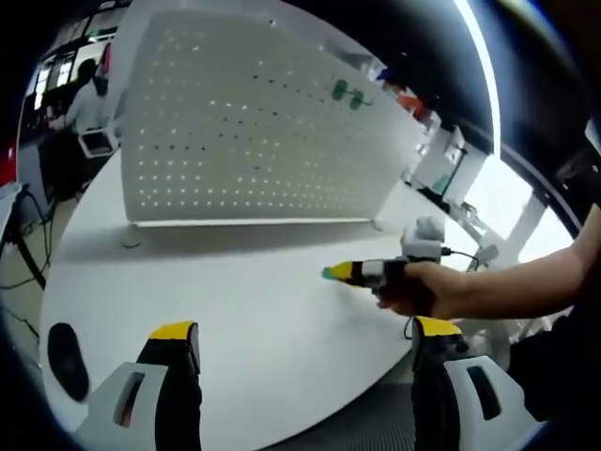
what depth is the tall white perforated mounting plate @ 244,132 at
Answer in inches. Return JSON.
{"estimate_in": 11.2}
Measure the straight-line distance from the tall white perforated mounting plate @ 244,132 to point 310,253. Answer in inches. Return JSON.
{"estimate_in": 10.6}
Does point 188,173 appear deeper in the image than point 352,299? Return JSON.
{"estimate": false}
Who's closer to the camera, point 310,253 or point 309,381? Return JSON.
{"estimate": "point 309,381"}
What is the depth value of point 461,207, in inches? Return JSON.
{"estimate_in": 113.8}
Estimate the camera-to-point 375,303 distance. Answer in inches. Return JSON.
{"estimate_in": 14.1}
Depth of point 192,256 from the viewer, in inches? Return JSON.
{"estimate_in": 11.6}
